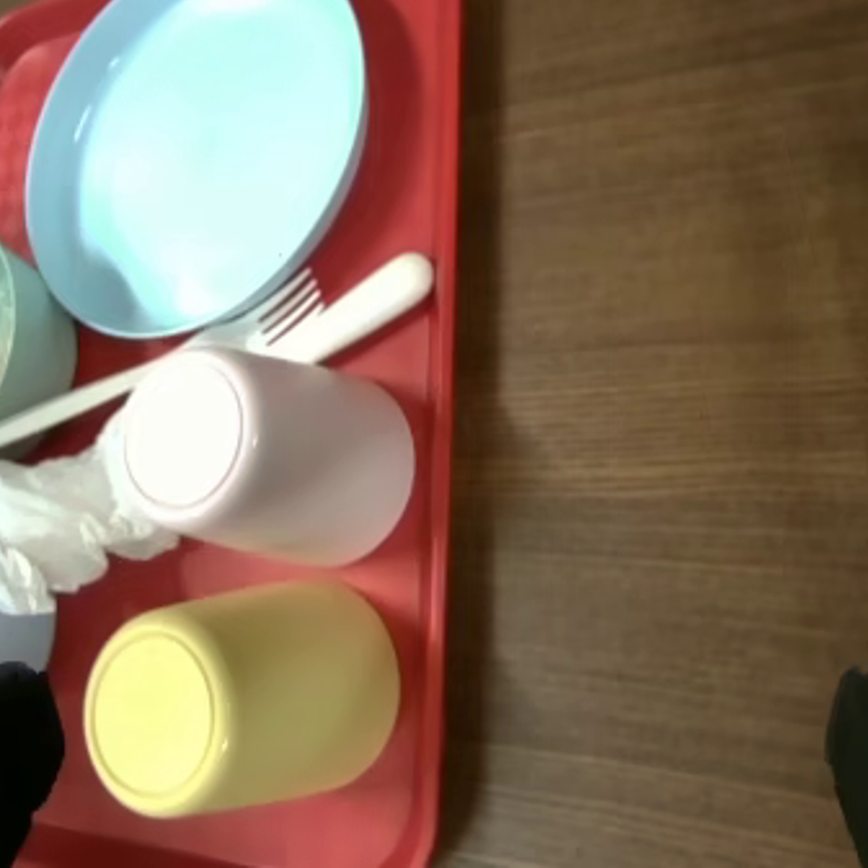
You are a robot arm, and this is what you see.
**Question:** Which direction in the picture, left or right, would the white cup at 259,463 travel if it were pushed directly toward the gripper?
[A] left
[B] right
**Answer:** B

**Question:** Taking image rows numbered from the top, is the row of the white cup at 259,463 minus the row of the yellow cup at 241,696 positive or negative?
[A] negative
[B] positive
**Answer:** A

